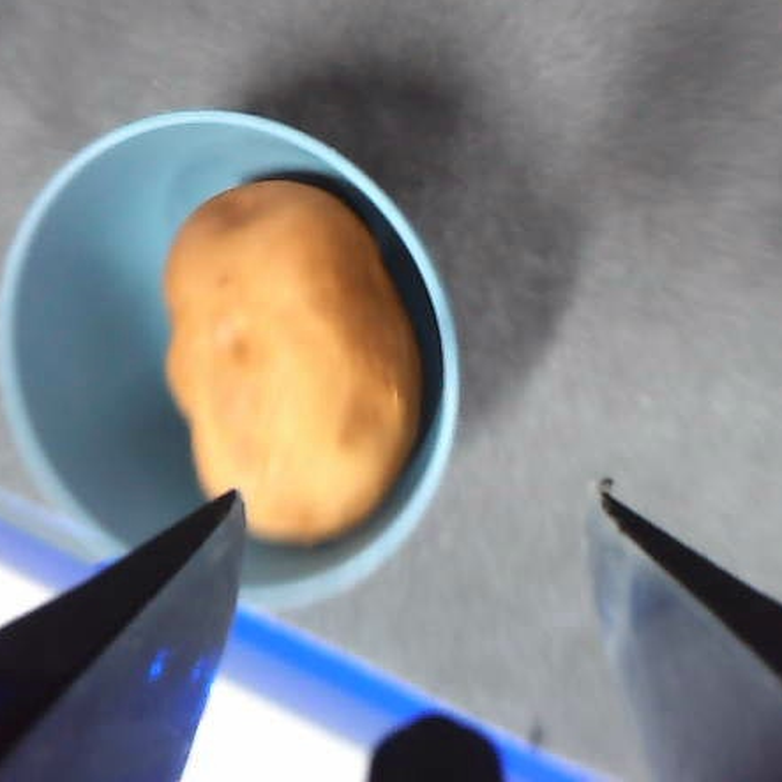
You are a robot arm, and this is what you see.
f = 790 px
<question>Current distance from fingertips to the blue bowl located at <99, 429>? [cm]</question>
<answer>The blue bowl located at <99, 429> is 13.3 centimetres away.</answer>
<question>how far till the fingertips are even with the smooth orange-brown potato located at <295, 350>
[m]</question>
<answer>0.062 metres.</answer>
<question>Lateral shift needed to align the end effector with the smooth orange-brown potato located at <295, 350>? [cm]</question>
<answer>Should be 3.1 centimetres to the left.</answer>
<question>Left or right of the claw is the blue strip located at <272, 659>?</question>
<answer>Left for the blue strip located at <272, 659>.</answer>
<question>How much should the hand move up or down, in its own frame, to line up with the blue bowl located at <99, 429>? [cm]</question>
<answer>In the gripper frame, the vertical correction needed to align with the blue bowl located at <99, 429> is 3.0 centimetres down.</answer>
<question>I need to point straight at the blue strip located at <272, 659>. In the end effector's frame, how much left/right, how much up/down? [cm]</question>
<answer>To center the blue strip located at <272, 659> on the tool axis, the gripper moves 5.3 centimetres to the left and 12.8 centimetres down.</answer>
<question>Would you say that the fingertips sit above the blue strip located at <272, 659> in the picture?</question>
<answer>Yes.</answer>
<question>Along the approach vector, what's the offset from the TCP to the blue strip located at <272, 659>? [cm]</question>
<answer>That'd be 10.7 centimetres.</answer>
